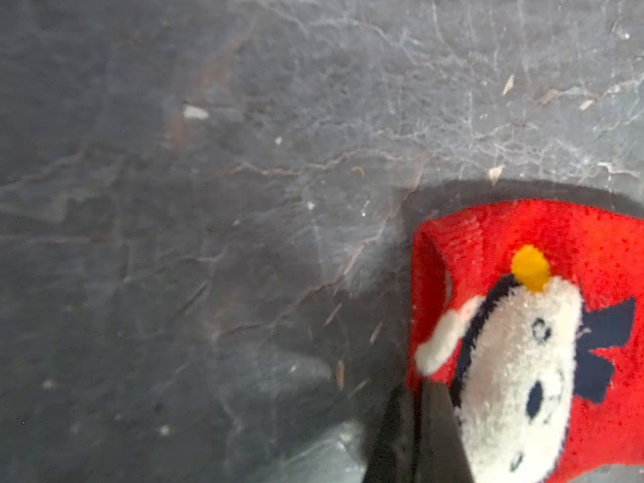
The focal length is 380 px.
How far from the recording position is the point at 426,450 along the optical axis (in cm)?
7.4

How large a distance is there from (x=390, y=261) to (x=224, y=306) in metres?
0.04

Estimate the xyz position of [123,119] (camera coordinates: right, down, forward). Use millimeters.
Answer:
(-35, -22, 79)

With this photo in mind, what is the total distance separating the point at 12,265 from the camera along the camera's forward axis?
0.08m

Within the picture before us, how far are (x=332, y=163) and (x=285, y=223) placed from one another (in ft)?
0.06

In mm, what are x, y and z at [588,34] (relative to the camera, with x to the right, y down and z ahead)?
(83, -61, 99)

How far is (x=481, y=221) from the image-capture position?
9.5 cm

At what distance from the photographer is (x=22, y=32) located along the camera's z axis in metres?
0.07

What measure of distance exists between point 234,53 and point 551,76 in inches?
3.48

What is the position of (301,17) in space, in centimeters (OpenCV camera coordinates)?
(-0.4, -4.5, 8.1)

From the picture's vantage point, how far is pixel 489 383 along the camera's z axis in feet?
0.31

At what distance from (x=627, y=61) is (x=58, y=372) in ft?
0.56

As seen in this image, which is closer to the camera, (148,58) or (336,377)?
(148,58)

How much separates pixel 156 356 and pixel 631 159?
0.15 metres

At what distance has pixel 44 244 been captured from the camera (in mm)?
82

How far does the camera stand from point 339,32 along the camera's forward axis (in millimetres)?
84

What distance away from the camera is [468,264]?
0.305ft

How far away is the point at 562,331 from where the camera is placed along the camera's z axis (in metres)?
0.10

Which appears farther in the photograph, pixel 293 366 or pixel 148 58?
pixel 293 366

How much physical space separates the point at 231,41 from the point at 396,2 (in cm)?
3.9
